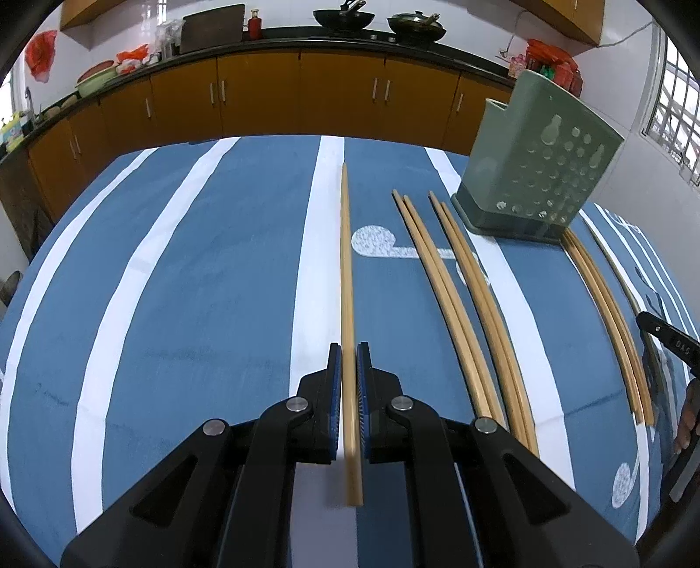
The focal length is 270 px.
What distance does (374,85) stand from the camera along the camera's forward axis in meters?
1.001

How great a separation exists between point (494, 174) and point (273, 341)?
0.191 metres

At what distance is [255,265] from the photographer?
163 millimetres

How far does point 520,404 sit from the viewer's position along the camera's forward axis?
117 millimetres

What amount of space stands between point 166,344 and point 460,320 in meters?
0.168

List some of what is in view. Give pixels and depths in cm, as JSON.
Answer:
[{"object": "desk", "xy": [197, 284], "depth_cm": 14.8}, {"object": "green holder", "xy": [537, 162], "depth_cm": 15.3}]

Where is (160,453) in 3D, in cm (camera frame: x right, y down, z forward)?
(-8.9, 8.1, 8.5)

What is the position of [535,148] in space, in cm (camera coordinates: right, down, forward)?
(13.6, -9.9, 14.3)

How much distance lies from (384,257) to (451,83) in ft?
4.412

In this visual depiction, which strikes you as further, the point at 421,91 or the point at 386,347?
the point at 421,91

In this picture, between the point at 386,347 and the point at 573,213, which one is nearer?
the point at 386,347

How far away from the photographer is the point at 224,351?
12.5 cm

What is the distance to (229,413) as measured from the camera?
10.6 centimetres

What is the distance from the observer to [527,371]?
13.4 cm

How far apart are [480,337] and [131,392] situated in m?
0.202

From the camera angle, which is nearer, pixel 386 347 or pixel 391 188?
pixel 386 347

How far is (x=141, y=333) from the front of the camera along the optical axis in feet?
0.398

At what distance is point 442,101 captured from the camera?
1067 mm
